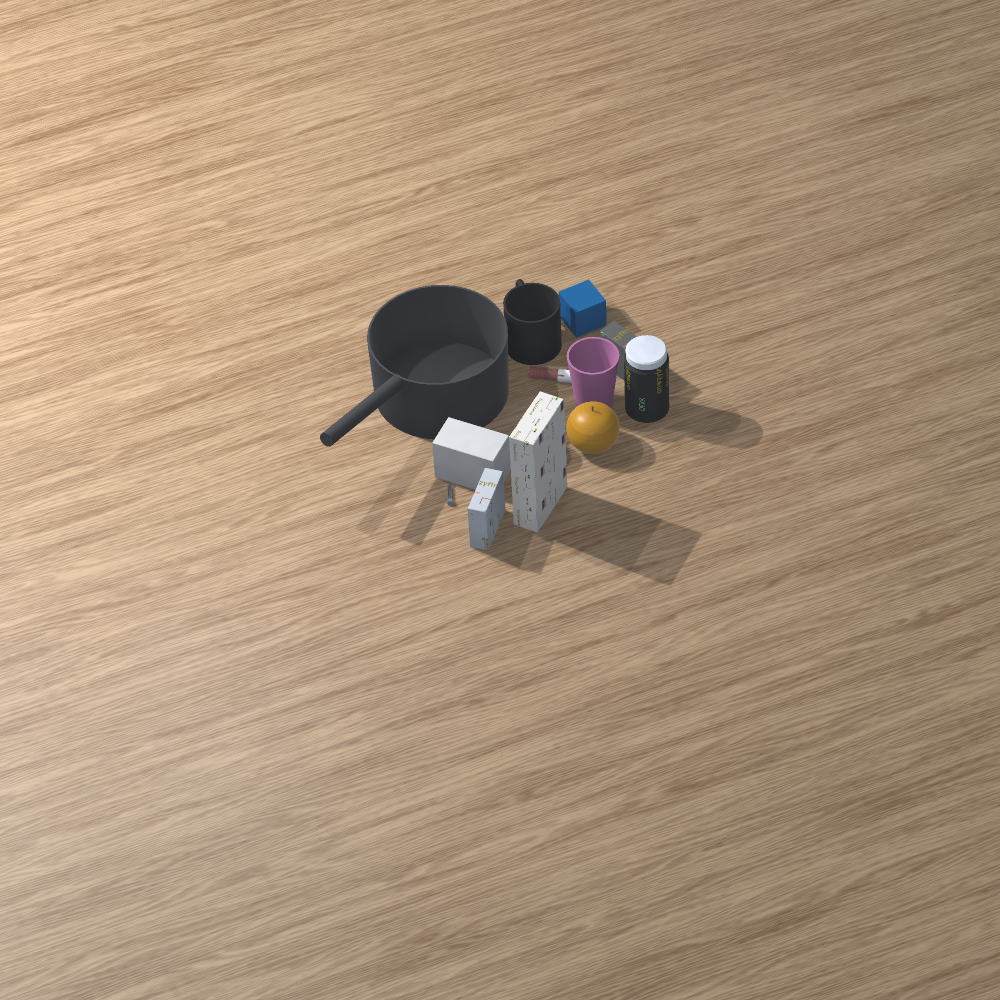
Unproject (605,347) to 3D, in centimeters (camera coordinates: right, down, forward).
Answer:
(15.0, -21.6, 494.1)

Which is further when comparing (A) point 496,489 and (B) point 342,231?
(B) point 342,231

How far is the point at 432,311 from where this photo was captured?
5.034m

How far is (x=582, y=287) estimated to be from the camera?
16.658 feet

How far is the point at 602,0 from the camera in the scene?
559.2cm

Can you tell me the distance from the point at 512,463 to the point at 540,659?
27.6 centimetres

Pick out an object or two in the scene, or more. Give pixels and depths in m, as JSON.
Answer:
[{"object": "mug", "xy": [533, 323], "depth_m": 4.983}, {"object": "box", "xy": [538, 461], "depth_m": 4.735}]

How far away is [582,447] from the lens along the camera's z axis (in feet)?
16.044

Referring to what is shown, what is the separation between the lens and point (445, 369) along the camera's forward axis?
16.540 ft

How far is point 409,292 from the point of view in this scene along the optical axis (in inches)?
196.67

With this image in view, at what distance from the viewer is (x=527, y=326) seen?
4.988 meters

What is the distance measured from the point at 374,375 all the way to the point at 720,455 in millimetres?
503

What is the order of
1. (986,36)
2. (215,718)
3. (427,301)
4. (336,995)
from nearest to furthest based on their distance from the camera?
1. (336,995)
2. (215,718)
3. (427,301)
4. (986,36)

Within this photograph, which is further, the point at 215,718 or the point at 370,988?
the point at 215,718

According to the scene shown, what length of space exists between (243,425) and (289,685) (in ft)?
1.609

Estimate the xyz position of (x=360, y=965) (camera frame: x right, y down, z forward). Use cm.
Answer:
(-17.4, 58.2, 435.1)

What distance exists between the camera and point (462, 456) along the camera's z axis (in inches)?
190.73

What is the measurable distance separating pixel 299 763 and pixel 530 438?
542 millimetres
